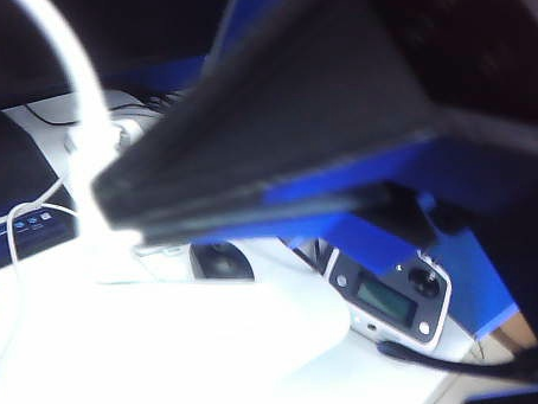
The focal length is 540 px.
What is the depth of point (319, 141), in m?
0.09
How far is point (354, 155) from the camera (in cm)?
9.2
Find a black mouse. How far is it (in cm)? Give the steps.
Location: (222, 261)
Endpoints: (191, 261), (248, 261)
Size in the image = 248 - 191 = 57 px
Actual size ~ 6.1 cm
Distance from the camera = focal length * actual size / size in the image = 540 * 6.1 / 57 = 57.8 cm
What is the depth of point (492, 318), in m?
0.71
